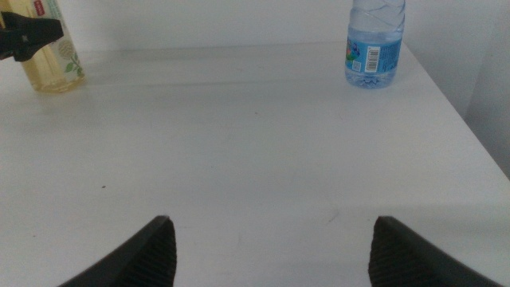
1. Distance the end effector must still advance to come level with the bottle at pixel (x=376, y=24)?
0.345 m
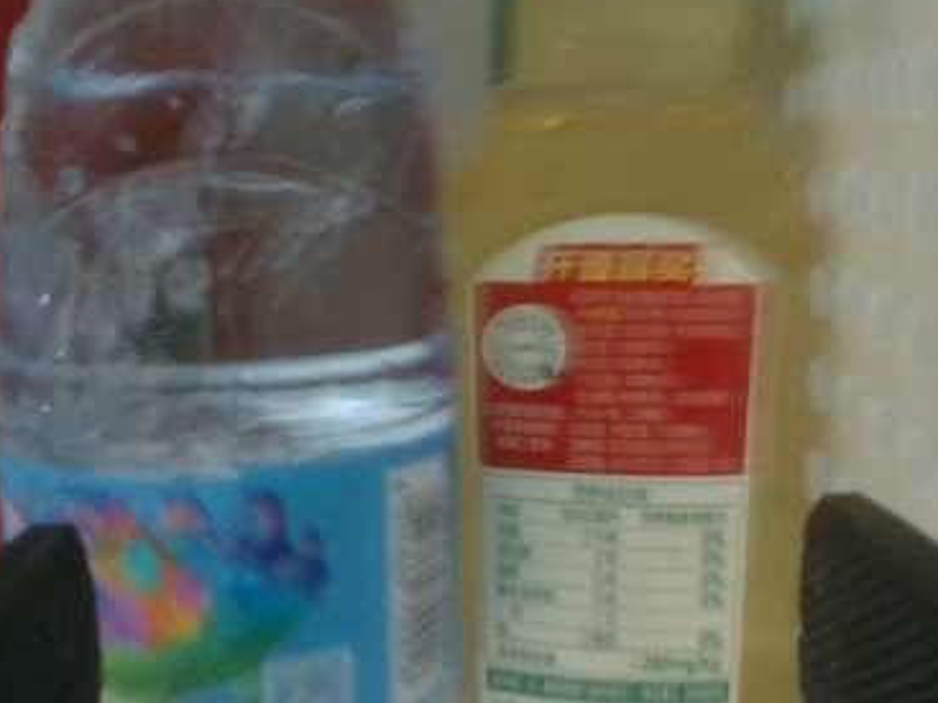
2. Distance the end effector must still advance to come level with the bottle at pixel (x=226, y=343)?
0.058 m
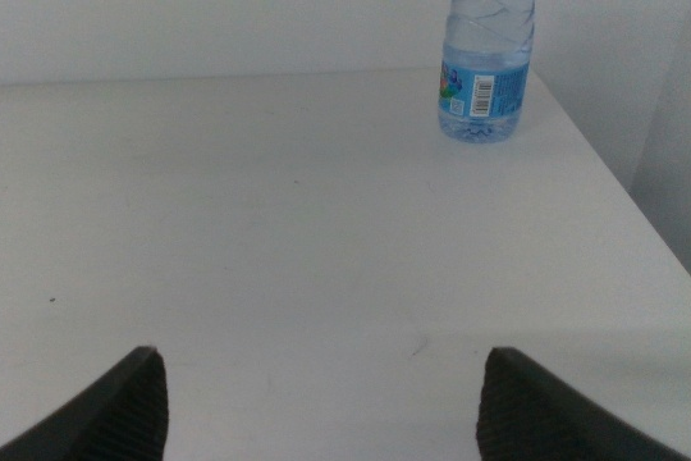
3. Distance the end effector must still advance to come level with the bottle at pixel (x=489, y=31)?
0.348 m
